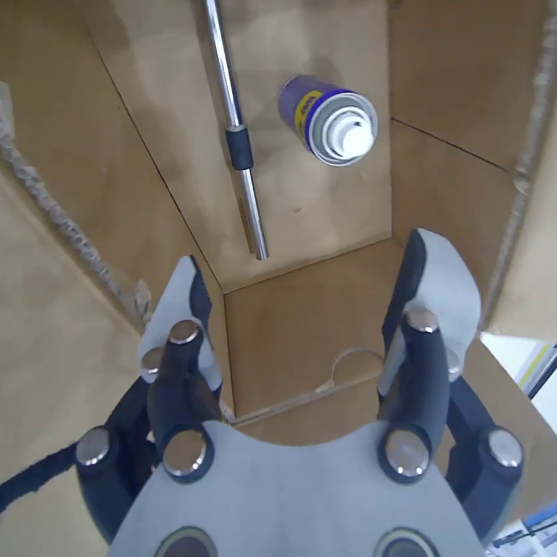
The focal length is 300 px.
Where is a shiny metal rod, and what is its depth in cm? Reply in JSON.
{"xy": [232, 120], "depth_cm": 24.2}
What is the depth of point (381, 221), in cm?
34.9
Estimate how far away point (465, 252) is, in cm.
23.9
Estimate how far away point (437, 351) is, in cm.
7.7
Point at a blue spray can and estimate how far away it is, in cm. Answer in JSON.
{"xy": [330, 123], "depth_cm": 17.3}
